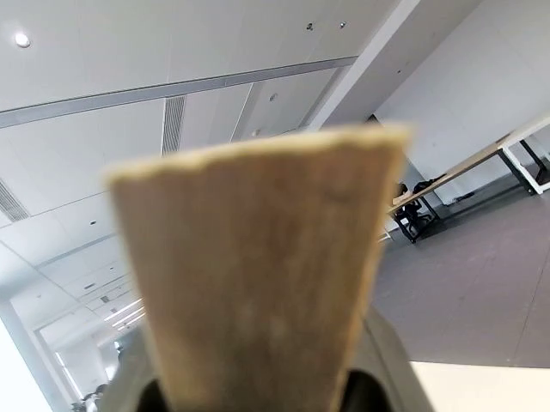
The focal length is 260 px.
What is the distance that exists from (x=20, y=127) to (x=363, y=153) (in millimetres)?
2171

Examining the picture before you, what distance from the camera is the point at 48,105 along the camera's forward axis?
59.10 inches

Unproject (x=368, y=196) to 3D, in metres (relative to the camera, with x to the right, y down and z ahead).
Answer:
(0.016, -0.005, 0.045)

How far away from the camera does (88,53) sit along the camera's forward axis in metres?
1.384

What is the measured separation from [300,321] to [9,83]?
1.965 meters

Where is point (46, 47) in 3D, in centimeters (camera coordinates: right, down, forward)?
(-110.9, -87.6, 125.5)

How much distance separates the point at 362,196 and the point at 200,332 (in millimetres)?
40

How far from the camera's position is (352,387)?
6.2 cm

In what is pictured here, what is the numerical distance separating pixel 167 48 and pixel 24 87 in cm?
79.0

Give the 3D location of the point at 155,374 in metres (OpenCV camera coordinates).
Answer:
(-0.026, 0.033, 0.058)

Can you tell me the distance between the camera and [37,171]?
1.811 m

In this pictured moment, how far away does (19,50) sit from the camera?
119.4 cm

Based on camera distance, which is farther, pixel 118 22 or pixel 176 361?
pixel 118 22

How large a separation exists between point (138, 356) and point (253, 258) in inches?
1.49

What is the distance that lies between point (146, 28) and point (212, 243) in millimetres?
1898

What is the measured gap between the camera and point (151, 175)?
0.139 ft

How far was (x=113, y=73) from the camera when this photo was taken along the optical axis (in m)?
1.542

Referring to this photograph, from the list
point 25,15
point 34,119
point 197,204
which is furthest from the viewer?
point 34,119

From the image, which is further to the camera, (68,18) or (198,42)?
(198,42)

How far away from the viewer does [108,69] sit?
1.504 metres

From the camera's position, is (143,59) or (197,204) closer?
(197,204)

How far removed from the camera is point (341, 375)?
5.9 centimetres

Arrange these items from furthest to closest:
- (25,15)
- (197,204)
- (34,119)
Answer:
(34,119)
(25,15)
(197,204)
